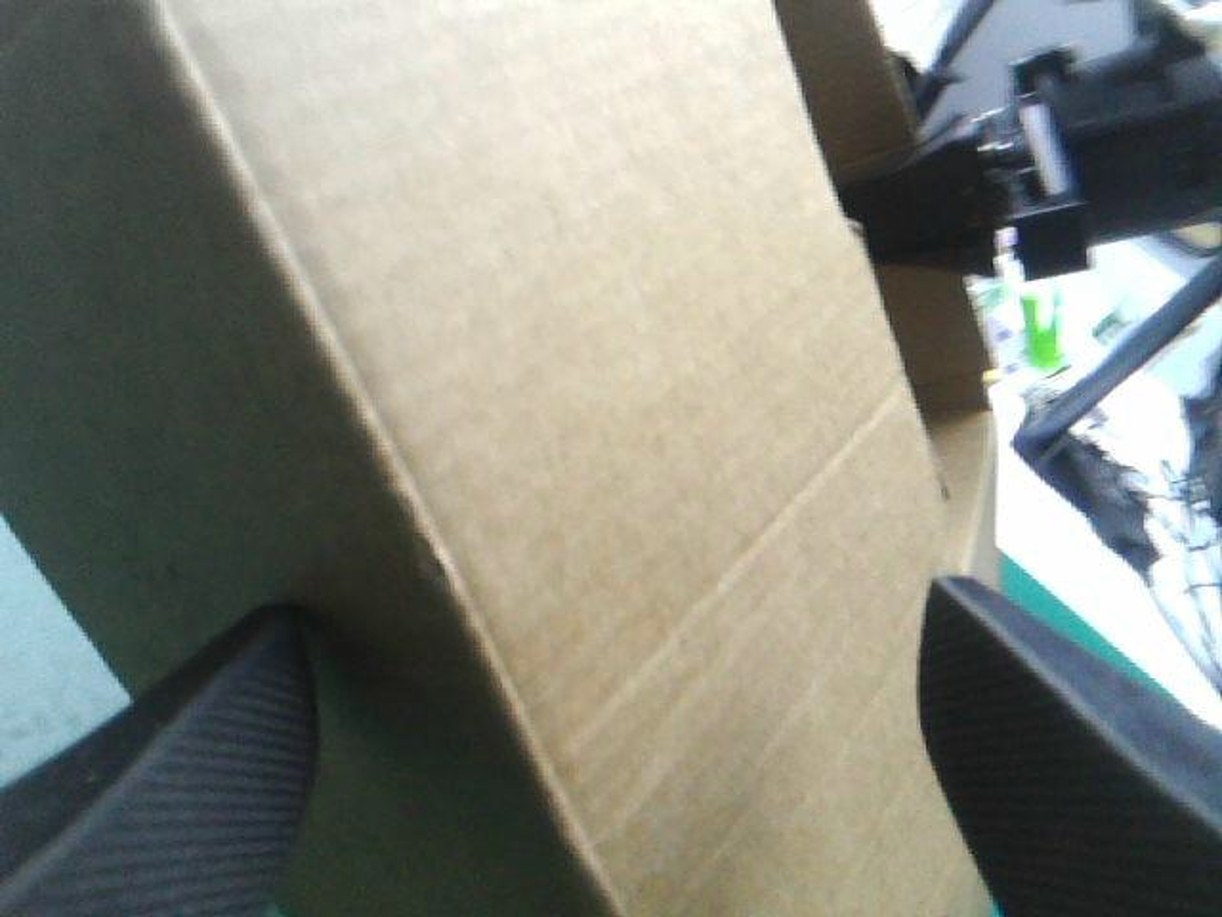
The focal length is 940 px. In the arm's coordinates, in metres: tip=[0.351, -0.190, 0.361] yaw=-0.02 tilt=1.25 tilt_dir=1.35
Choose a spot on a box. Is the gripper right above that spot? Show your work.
Box: pixel (451, 325)
Spot straight below the gripper: (609, 665)
Offset right in the image ≈ -0.035 m
Offset up in the image ≈ 0.022 m
Image right, in the arm's axes = (cos(yaw), sin(yaw)) = (cos(-0.02), sin(-0.02)) = (1.000, -0.020)
Image up, in the arm's axes = (-sin(yaw), cos(yaw)) = (0.020, 1.000)
Move = offset right * image right + offset up * image up = -0.035 * (1.000, -0.020) + 0.022 * (0.020, 1.000) = (-0.035, 0.023) m
Goal = tip + move = (0.351, -0.190) + (-0.035, 0.023) = (0.316, -0.167) m
Distance to move = sqrt((-0.035)^2 + 0.023^2) = 0.042 m
Lined up (within 0.02 m)? 0.042 >= 0.02, so no
